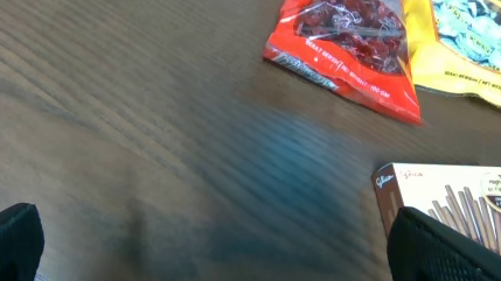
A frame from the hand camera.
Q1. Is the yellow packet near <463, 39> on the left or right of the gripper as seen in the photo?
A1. Right.

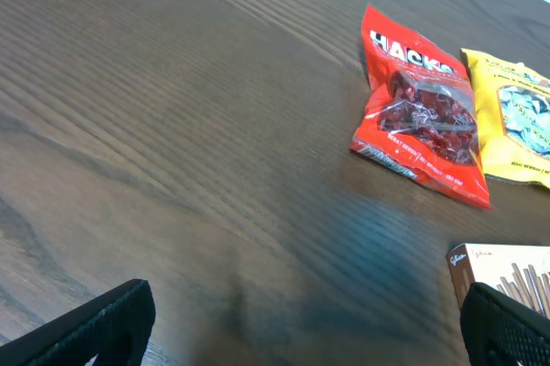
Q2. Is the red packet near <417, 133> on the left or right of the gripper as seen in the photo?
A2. Right.

